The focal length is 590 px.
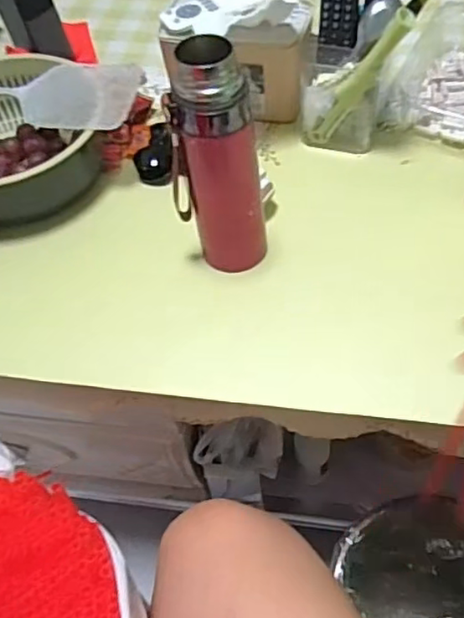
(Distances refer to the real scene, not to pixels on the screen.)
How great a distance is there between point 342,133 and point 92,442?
51.4cm

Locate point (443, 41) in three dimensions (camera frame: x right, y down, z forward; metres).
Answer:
(0.285, -0.357, 0.797)

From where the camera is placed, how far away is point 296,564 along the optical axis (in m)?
0.496

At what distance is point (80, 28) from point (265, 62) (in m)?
0.378

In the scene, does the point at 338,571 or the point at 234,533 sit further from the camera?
the point at 338,571

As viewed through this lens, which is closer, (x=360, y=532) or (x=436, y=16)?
(x=360, y=532)

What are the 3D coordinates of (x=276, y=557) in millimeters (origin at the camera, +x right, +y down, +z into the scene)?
(39, 216, 498)

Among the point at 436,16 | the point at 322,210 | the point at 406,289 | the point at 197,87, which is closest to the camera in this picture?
the point at 197,87

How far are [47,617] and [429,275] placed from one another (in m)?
0.463

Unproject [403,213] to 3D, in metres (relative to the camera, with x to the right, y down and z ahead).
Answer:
(0.193, -0.107, 0.657)

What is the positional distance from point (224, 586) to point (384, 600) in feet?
1.329

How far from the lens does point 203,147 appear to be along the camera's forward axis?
515 mm

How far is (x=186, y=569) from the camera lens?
1.637 feet

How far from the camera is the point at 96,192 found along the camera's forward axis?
0.715 meters

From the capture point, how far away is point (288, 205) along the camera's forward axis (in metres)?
0.680

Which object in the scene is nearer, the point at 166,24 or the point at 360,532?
the point at 360,532

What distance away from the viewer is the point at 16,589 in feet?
1.403

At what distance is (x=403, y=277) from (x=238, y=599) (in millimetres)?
354

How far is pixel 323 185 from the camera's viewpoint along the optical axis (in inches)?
27.28

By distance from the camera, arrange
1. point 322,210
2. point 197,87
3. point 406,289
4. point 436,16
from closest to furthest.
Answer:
point 197,87, point 406,289, point 322,210, point 436,16

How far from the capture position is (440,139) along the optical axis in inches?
27.64

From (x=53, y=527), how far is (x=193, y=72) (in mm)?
364

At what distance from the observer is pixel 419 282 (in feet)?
1.990
